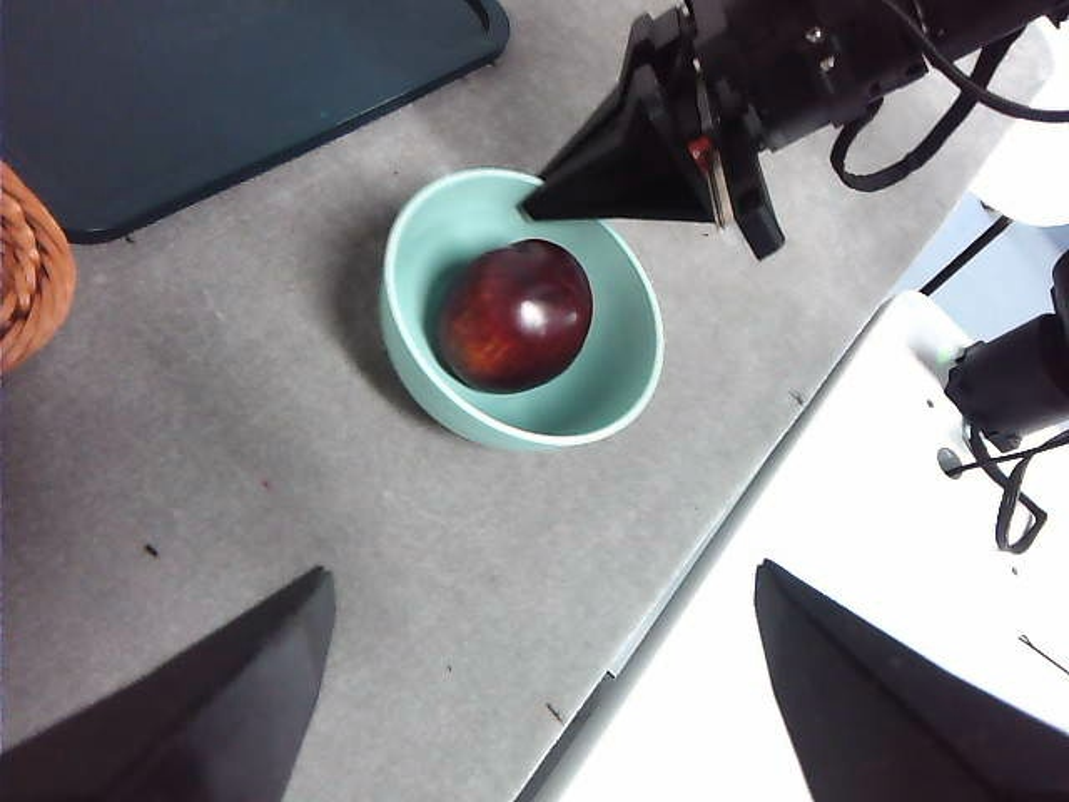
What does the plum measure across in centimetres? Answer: 5.7
